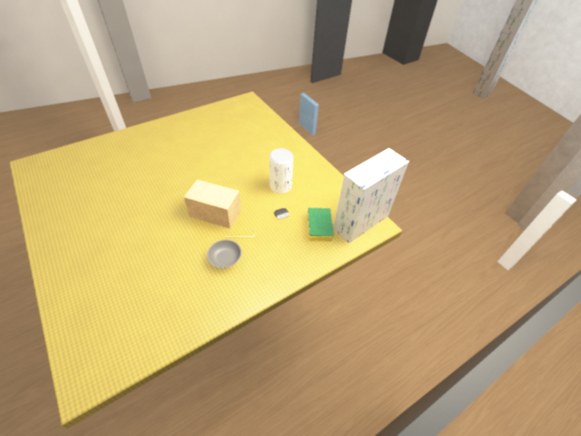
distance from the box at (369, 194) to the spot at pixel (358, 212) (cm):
5.0
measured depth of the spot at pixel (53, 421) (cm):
139.9
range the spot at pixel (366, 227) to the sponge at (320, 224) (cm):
12.5
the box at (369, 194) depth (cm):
80.0
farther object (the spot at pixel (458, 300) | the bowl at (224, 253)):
spot at pixel (458, 300)
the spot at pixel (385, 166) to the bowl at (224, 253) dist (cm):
45.1
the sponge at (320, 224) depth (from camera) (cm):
92.0
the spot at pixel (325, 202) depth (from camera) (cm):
101.5
